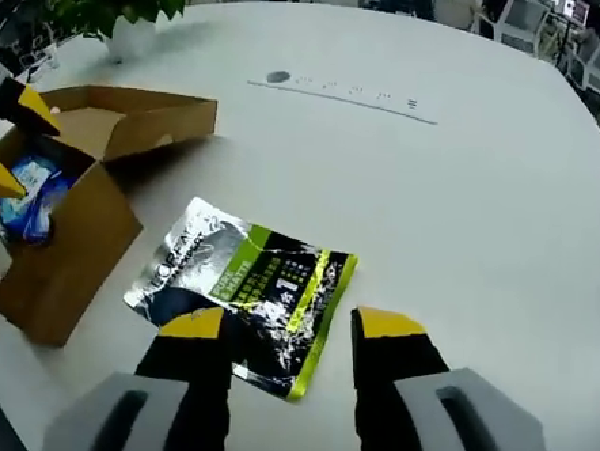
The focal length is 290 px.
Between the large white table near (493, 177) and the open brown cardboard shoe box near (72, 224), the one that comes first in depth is the open brown cardboard shoe box.
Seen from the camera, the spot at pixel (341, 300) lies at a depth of 208 mm.
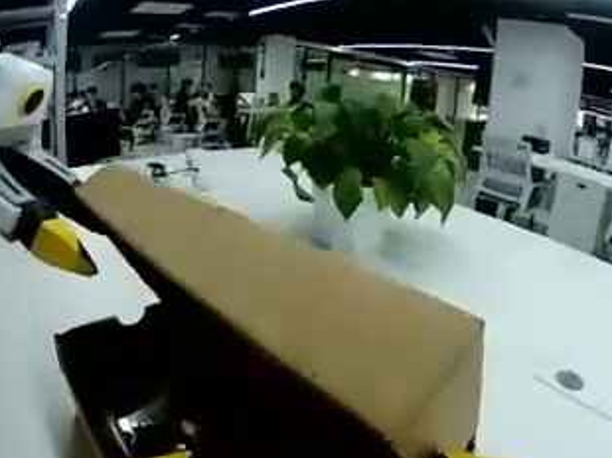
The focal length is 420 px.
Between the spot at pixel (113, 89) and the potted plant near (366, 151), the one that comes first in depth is the potted plant near (366, 151).
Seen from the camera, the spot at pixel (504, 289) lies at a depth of 643 mm.
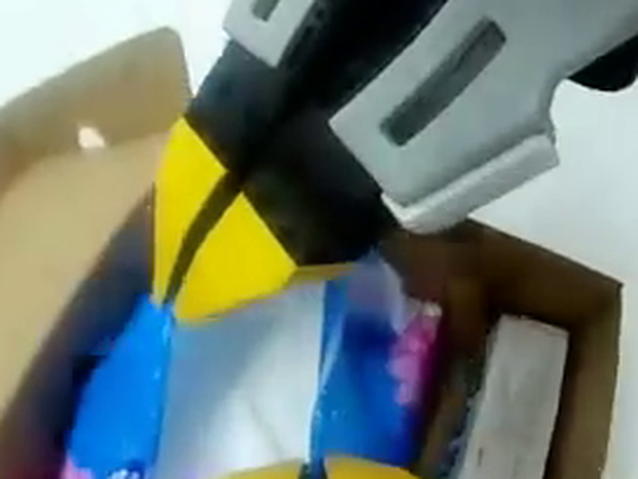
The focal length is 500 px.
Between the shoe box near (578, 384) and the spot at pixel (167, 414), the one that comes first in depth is the spot at pixel (167, 414).
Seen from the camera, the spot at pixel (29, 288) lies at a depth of 144 mm.
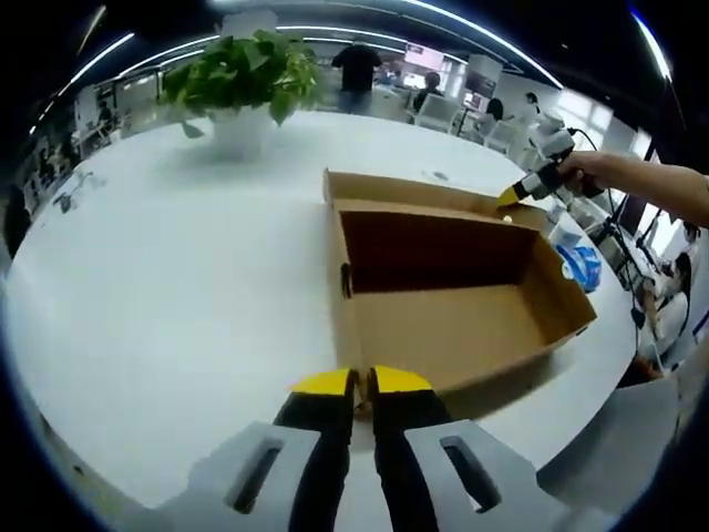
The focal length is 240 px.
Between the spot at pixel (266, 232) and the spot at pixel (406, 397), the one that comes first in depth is the spot at pixel (406, 397).
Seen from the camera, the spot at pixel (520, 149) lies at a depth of 2826 mm.
